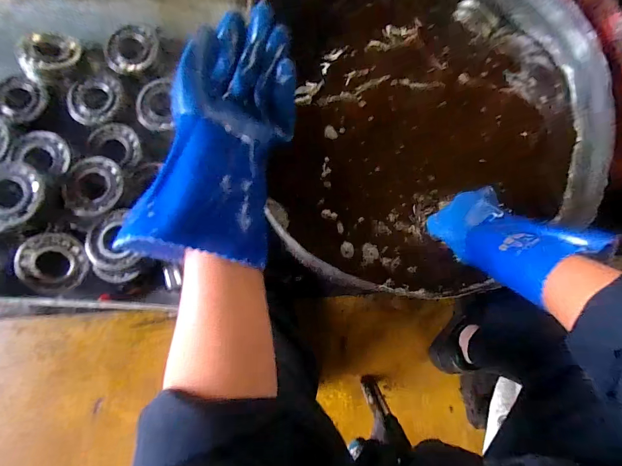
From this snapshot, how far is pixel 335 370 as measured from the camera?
30.53 inches

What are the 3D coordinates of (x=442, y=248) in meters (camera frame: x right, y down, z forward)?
(0.202, 0.023, 0.493)

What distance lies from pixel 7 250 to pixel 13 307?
22.6 centimetres

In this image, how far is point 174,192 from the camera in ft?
0.798

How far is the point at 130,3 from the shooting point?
0.708 m

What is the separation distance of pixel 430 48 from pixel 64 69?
0.730m

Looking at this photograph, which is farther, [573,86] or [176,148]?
[573,86]

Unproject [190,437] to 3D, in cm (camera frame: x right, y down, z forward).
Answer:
(-8.3, 14.1, 22.3)

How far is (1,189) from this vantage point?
1.879 ft

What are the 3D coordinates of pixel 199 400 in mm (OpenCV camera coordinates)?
(-80, 121, 233)

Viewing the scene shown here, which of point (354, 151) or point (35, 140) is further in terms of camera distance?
point (35, 140)

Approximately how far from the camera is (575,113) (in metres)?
0.538

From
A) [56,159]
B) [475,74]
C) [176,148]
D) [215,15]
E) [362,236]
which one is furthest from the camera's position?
[215,15]

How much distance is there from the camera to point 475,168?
0.545 m

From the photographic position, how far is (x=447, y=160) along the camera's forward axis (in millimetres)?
547

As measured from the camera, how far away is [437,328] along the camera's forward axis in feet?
2.583

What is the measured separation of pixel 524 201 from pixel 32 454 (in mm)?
1089

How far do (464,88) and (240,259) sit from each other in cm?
50.4

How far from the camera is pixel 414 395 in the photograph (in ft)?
2.480

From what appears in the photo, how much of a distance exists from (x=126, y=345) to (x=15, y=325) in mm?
244

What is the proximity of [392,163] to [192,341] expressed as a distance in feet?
1.362

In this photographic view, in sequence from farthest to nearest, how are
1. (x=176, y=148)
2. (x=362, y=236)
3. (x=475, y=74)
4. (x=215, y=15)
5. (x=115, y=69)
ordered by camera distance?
(x=215, y=15) → (x=115, y=69) → (x=475, y=74) → (x=362, y=236) → (x=176, y=148)

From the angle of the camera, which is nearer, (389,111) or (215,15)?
(389,111)
